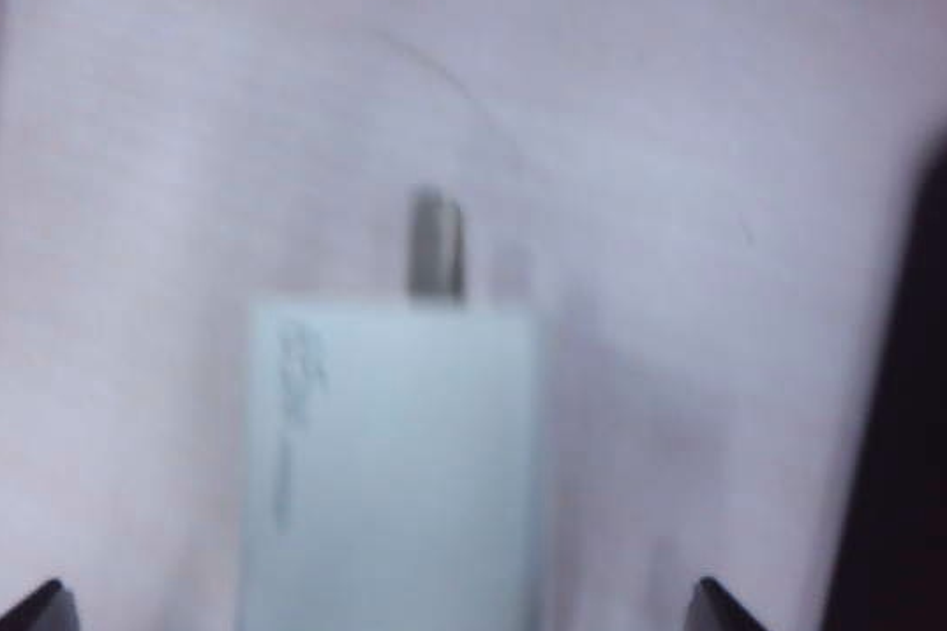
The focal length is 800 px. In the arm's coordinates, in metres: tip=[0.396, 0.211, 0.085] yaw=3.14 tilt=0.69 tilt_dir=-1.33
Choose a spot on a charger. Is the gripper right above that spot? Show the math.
Charger: pixel (395, 496)
Spot straight below the gripper: (402, 572)
Gap right in the image ≈ -0.001 m
Gap up in the image ≈ 0.009 m
Image right, in the arm's axes = (cos(yaw), sin(yaw)) = (cos(3.14), sin(3.14)) = (-1.000, 0.002)
Image up, in the arm's axes = (-sin(yaw), cos(yaw)) = (-0.002, -1.000)
Move = gap right × image right + gap up × image up = -0.001 × (-1.000, 0.002) + 0.009 × (-0.002, -1.000) = (0.001, -0.009) m
New position = tip + move = (0.396, 0.211) + (0.001, -0.009) = (0.397, 0.202) m
Length of the move = √(0.001² + (-0.009)²) = 0.009 m
Lined up (within 0.02 m)? 0.009 < 0.02, so yes
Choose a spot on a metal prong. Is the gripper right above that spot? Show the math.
Metal prong: pixel (438, 245)
Spot straight below the gripper: (402, 572)
Gap right in the image ≈ -0.005 m (as if seen from straight overhead; perspective puts the point's pixel right of the landing spot)
Gap up in the image ≈ 0.048 m
Image right, in the arm's axes = (cos(yaw), sin(yaw)) = (cos(3.14), sin(3.14)) = (-1.000, 0.002)
Image up, in the arm's axes = (-sin(yaw), cos(yaw)) = (-0.002, -1.000)
Move = gap right × image right + gap up × image up = -0.005 × (-1.000, 0.002) + 0.048 × (-0.002, -1.000) = (0.005, -0.048) m
New position = tip + move = (0.396, 0.211) + (0.005, -0.048) = (0.401, 0.163) m
Length of the move = √(0.005² + (-0.048)²) = 0.048 m
Lined up (within 0.02 m)? 0.048 ≥ 0.02, so no
